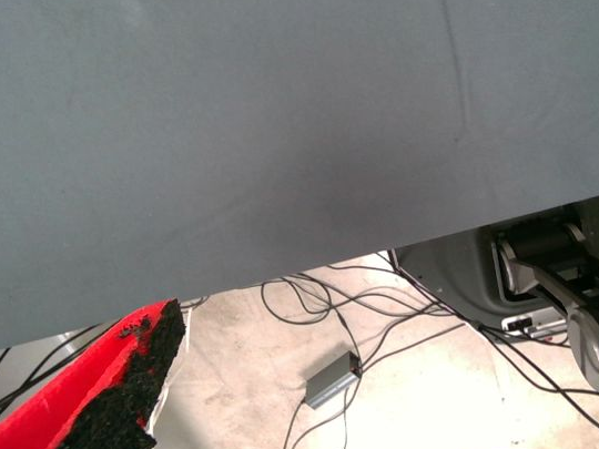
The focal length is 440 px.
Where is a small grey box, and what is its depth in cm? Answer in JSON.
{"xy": [341, 374], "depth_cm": 161.1}
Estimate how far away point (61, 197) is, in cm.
29.2
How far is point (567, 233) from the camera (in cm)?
96.9
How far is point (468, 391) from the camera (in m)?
1.741
